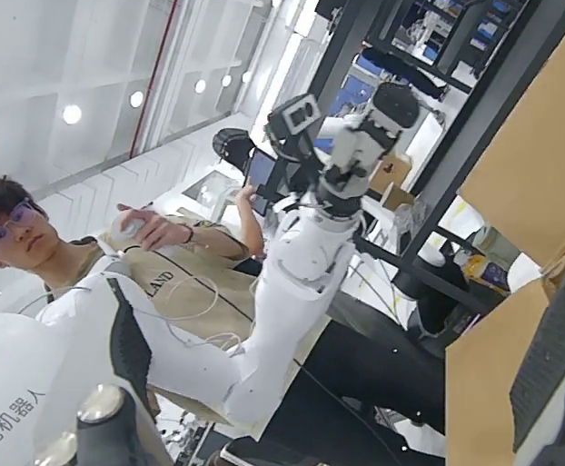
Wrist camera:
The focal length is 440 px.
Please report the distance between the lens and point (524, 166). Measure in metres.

0.377 m.

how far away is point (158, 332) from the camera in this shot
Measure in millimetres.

665 mm.

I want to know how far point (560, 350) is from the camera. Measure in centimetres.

7.6 cm.

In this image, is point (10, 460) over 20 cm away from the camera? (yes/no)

Yes.

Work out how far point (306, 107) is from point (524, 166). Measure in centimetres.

27.9 cm.

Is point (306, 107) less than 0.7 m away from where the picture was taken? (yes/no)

Yes.

